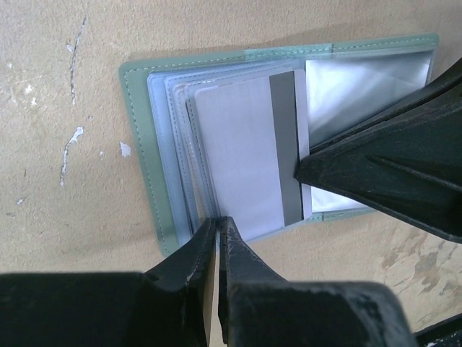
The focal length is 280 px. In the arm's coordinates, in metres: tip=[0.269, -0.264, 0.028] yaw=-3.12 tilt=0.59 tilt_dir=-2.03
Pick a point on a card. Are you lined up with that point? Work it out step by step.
Card: at (238, 159)
Spot straight below the gripper: (212, 210)
Gap right in the picture ~ 0.011 m
Gap up in the picture ~ 0.033 m
Picture right, in the arm's axes = (cos(yaw), sin(yaw)) = (cos(-3.12), sin(-3.12)) = (-1.000, -0.022)
Picture up, in the arm's axes = (-sin(yaw), cos(yaw)) = (0.022, -1.000)
Move = gap right * picture right + gap up * picture up = 0.011 * (-1.000, -0.022) + 0.033 * (0.022, -1.000) = (-0.010, -0.033) m
Goal = tip + move = (0.269, -0.264) + (-0.010, -0.033) = (0.259, -0.297) m
Distance to move = sqrt((-0.010)**2 + (-0.033)**2) = 0.034 m
Lined up (within 0.02 m)? 0.034 >= 0.02, so no
